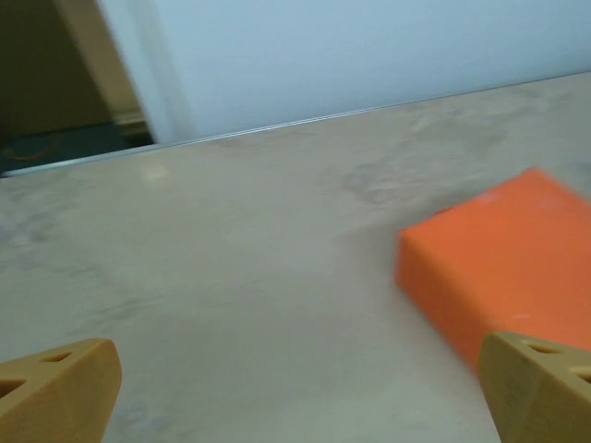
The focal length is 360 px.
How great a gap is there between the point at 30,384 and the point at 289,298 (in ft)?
0.896

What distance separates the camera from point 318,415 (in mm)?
266

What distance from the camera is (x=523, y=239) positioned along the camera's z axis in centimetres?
26.9

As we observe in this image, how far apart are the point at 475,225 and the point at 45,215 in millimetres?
473

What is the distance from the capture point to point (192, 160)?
0.488 meters

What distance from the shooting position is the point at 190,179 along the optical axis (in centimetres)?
46.1

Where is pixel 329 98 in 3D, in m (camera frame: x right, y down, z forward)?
(0.061, -0.196, 0.583)

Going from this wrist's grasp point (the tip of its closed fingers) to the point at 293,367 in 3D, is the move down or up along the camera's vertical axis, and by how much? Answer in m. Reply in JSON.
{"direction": "down", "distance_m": 0.086}

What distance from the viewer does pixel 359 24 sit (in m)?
0.508

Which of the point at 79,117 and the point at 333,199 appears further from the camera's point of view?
the point at 79,117

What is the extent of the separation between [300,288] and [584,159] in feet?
1.257

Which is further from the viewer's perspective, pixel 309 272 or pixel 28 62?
pixel 28 62

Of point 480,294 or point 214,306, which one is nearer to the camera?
point 480,294

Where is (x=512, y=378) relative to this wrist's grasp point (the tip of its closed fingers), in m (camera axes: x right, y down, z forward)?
(0.049, 0.002, -0.014)

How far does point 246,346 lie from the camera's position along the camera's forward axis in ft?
1.005

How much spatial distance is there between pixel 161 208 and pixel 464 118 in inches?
16.81

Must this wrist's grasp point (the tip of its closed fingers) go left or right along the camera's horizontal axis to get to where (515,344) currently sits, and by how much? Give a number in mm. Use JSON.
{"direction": "right", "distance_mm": 50}

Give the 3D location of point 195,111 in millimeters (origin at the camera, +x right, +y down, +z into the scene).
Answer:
(-150, -168, 559)

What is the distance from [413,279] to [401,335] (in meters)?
0.049

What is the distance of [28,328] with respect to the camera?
1.094 feet

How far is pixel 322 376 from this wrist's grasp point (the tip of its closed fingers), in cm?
21.3

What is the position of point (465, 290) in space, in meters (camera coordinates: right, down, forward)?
(0.121, 0.050, 0.249)

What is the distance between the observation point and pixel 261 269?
35.9 centimetres

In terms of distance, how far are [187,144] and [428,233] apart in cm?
36.5

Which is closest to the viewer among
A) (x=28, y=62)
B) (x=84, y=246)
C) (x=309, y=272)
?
(x=309, y=272)

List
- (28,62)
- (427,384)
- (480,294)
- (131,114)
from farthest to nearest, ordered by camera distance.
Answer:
(28,62)
(131,114)
(427,384)
(480,294)

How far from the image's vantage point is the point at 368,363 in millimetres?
289
